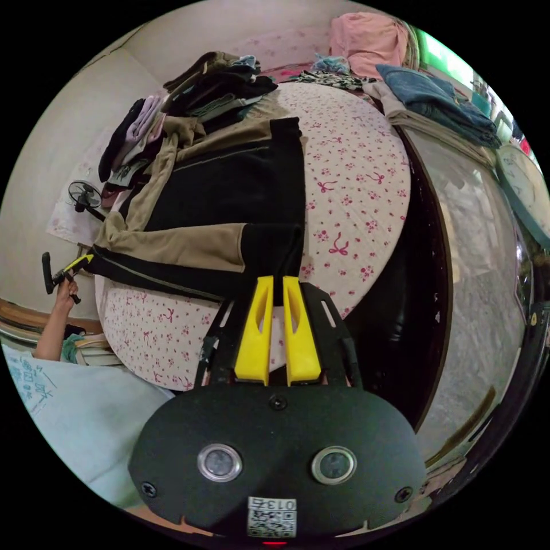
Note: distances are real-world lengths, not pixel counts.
1. Please give distance of the point at (x=306, y=175) from the point at (x=144, y=200).
about 48.0cm
2. Which is the more faraway one, the point at (x=400, y=328) or the point at (x=306, y=175)?
the point at (x=400, y=328)
3. I want to know how far the point at (x=304, y=142) is from the camera.
about 25.8cm
4. Which has the larger distance to the camera, the point at (x=224, y=185) or the point at (x=377, y=270)?
the point at (x=224, y=185)
